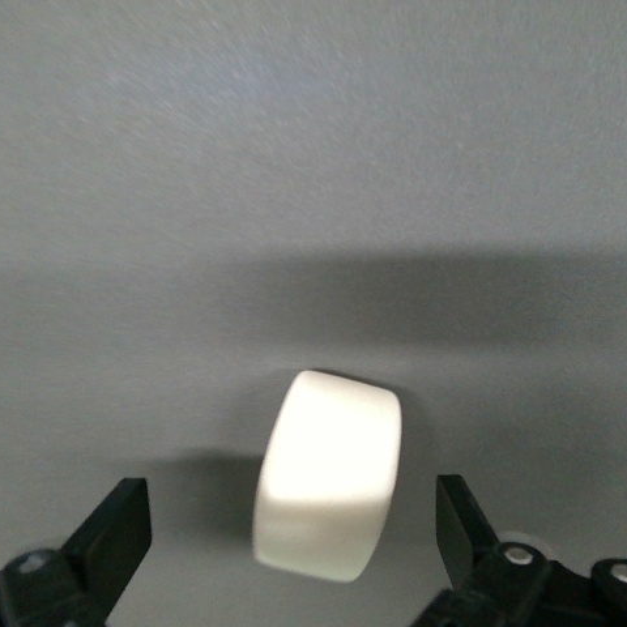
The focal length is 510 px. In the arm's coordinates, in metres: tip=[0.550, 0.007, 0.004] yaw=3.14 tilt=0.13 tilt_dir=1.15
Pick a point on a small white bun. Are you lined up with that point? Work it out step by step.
Small white bun: pixel (329, 470)
Where the gripper would land: (294, 510)
Error right in the image: about 0.013 m
Error up in the image: about 0.022 m
Image right, in the arm's axes = (cos(yaw), sin(yaw)) = (cos(3.14), sin(3.14)) = (-1.000, 0.002)
Image up, in the arm's axes = (-sin(yaw), cos(yaw)) = (-0.002, -1.000)
Move = error right * image right + error up * image up = 0.013 * (-1.000, 0.002) + 0.022 * (-0.002, -1.000) = (-0.013, -0.022) m
New position = tip + move = (0.550, 0.007) + (-0.013, -0.022) = (0.537, -0.015) m
Distance to move = sqrt((-0.013)^2 + (-0.022)^2) = 0.026 m
Lined up (within 0.02 m)? 0.026 >= 0.02, so no
